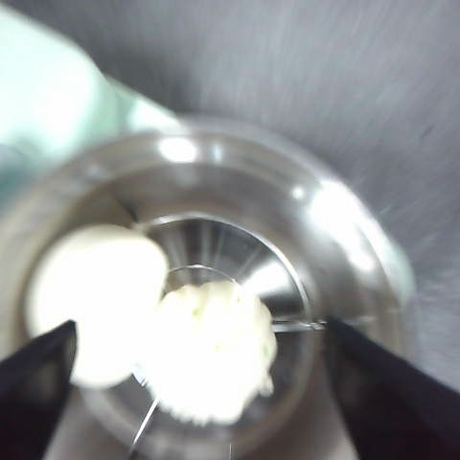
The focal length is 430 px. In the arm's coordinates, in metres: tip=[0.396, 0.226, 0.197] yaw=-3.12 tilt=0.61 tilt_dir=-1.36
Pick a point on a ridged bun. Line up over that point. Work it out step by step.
Ridged bun: at (216, 349)
Spot straight below the gripper: (214, 331)
Gap right in the picture: about 0.000 m
Gap up in the picture: about -0.007 m
Picture right, in the arm's axes = (cos(yaw), sin(yaw)) = (cos(-3.12), sin(-3.12)) = (-1.000, -0.022)
Picture up, in the arm's axes = (-sin(yaw), cos(yaw)) = (0.022, -1.000)
Move = gap right * picture right + gap up * picture up = 0.000 * (-1.000, -0.022) + (-0.007) * (0.022, -1.000) = (0.000, 0.007) m
Goal = tip + move = (0.396, 0.226) + (0.000, 0.007) = (0.396, 0.233) m
Length of the move = sqrt(0.000^2 + 0.007^2) = 0.007 m
Already lined up (within 0.02 m)? 0.007 < 0.02, so yes
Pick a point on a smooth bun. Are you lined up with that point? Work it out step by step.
Smooth bun: at (100, 296)
Spot straight below the gripper: (214, 331)
Gap right in the picture: about -0.042 m
Gap up in the picture: about 0.012 m
Picture right, in the arm's axes = (cos(yaw), sin(yaw)) = (cos(-3.12), sin(-3.12)) = (-1.000, -0.022)
Picture up, in the arm's axes = (-sin(yaw), cos(yaw)) = (0.022, -1.000)
Move = gap right * picture right + gap up * picture up = -0.042 * (-1.000, -0.022) + 0.012 * (0.022, -1.000) = (0.042, -0.011) m
Goal = tip + move = (0.396, 0.226) + (0.042, -0.011) = (0.438, 0.215) m
Length of the move = sqrt(0.042^2 + (-0.011)^2) = 0.043 m
Lined up (within 0.02 m)? 0.043 >= 0.02, so no
